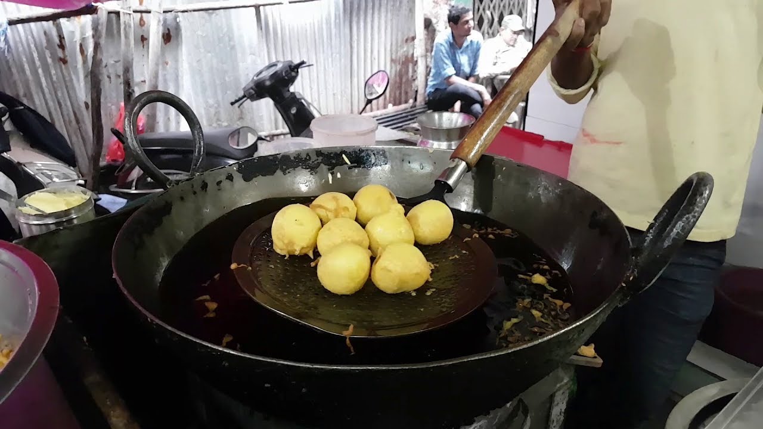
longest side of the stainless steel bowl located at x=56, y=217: 5.5 inches.
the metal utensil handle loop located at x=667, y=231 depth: 24.7 inches.
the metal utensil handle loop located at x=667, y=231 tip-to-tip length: 6.8 inches.
